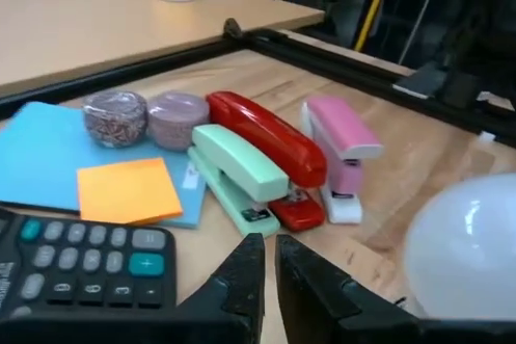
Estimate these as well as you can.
Operator: From the camera's spot, on which side of the orange note should I tell someone to look for the red stapler near (281, 141), right or left?
Robot: right
Operator: If motion from the red stapler near (281, 141)'s position to the orange note's position continued one more equal step, would it end up to the right or left of the orange note?
Robot: left
